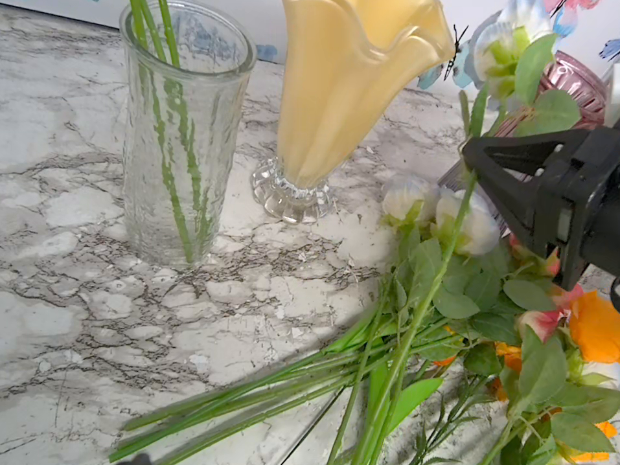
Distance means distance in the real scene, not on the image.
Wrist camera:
Question: Please give distance of point (606, 443) from point (30, 4).
Answer: I'd say 735 millimetres.

Question: Verify: point (606, 443) has smaller depth from the camera than point (29, 16). True or false?
Answer: true

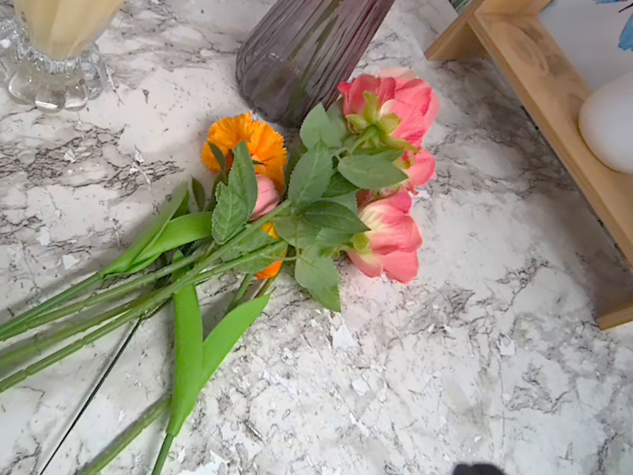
Question: Please give distance of point (261, 251) from point (334, 213).
Answer: I'd say 64 millimetres.

Question: Verify: point (261, 251) has smaller depth from the camera than point (444, 175). True or false?
Answer: true

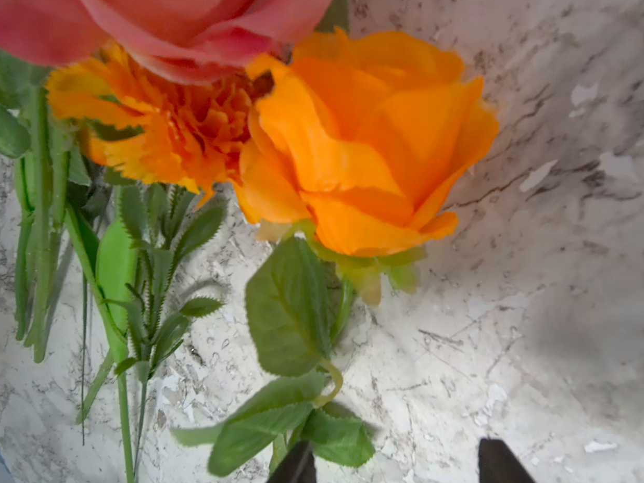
Question: Please give distance of point (251, 227) from point (117, 400).
Answer: I'd say 216 millimetres.

Question: Verify: point (251, 227) has smaller depth from the camera than point (537, 402). True or false?
Answer: false

